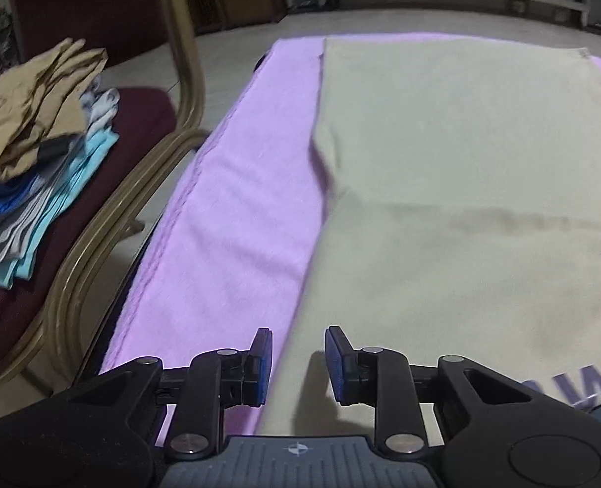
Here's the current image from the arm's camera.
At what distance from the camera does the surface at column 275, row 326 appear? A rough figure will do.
0.21 meters
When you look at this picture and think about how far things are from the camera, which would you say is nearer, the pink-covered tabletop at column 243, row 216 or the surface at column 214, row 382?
The surface at column 214, row 382
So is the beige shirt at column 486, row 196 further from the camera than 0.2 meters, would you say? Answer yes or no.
Yes
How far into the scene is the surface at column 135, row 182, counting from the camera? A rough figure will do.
0.31 meters
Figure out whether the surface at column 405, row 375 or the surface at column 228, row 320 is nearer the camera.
The surface at column 405, row 375
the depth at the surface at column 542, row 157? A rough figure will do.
0.26 meters
